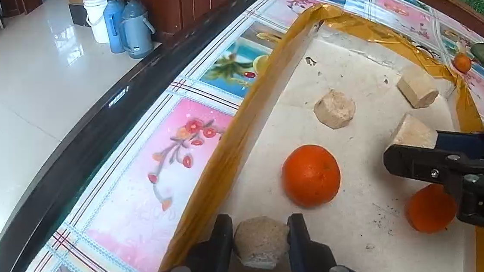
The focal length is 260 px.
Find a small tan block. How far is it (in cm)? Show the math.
Position in the image: (259, 244)
Edges: (259, 269), (261, 216)
Size in the image = √((261 - 259)² + (269 - 216)²) = 53 px
Real size ≈ 2.4 cm
Depth = focal length · real size / size in the image = 260 · 2.4 / 53 = 11.8 cm
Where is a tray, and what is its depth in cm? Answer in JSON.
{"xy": [219, 150], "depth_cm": 12.0}
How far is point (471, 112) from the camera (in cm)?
19.3
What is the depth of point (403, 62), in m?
0.244
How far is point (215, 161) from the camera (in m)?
0.118
